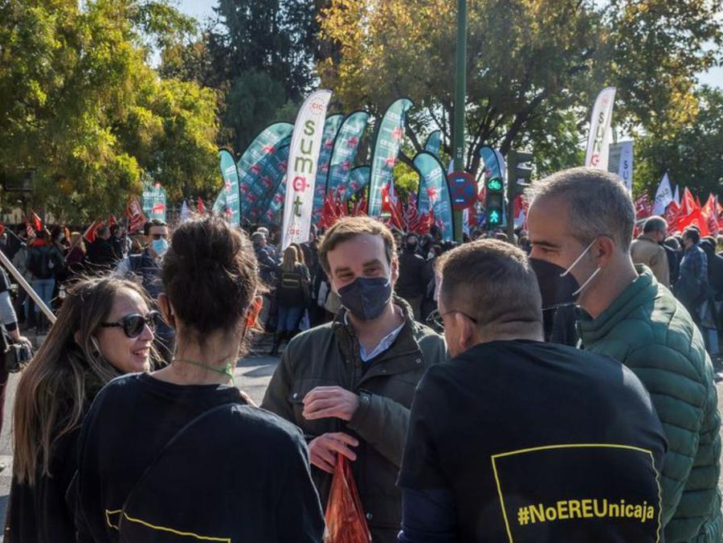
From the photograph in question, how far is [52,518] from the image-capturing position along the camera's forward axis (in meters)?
2.44

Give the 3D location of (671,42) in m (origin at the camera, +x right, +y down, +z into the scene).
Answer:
(8.72, -6.46, 25.98)

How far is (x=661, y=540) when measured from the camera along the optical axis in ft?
6.66

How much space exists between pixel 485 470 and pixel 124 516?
768 mm

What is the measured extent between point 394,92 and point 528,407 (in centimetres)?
2547

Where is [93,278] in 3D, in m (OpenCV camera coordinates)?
(-0.99, 0.03, 3.31)

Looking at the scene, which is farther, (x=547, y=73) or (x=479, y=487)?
(x=547, y=73)

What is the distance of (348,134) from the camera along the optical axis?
19.9 metres

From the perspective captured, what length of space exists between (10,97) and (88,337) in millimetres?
14202

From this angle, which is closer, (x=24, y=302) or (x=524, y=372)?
(x=524, y=372)

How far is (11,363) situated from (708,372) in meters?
5.07

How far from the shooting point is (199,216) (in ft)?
7.36

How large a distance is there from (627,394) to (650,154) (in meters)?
47.5

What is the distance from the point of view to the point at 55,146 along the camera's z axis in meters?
16.1

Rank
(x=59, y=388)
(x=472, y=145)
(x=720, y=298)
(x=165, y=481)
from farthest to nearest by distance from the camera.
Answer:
(x=472, y=145)
(x=720, y=298)
(x=59, y=388)
(x=165, y=481)

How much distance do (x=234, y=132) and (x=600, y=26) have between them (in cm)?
1882

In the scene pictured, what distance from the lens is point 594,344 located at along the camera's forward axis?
7.96 ft

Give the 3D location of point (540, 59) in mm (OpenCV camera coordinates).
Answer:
(4920, -5846, 25238)

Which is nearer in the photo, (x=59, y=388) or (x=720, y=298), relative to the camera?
(x=59, y=388)

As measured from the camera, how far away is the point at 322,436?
292 centimetres

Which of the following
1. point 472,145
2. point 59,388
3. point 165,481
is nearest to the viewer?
point 165,481

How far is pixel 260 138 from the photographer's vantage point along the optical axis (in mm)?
18973

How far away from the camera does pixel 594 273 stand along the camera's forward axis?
8.22 ft
